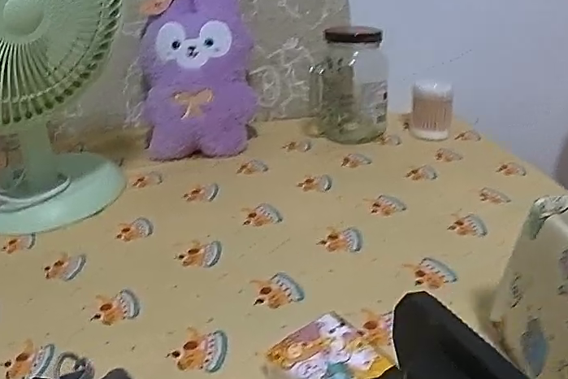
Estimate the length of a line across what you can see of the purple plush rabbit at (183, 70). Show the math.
Real span ≈ 12.5 cm
Edge pixels: (144, 73), (247, 67)
Span in pixels = √((247 − 144)² + (73 − 67)²) = 103 px
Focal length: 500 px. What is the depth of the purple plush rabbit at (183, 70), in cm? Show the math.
Depth = focal length × real span ÷ span in pixels = 500 × 12.5 ÷ 103 = 60.7 cm
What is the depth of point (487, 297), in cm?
34.0
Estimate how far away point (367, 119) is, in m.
0.60
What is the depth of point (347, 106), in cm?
59.6
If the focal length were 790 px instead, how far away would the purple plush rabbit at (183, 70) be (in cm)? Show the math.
Depth = focal length × real span ÷ span in pixels = 790 × 12.5 ÷ 103 = 95.9 cm
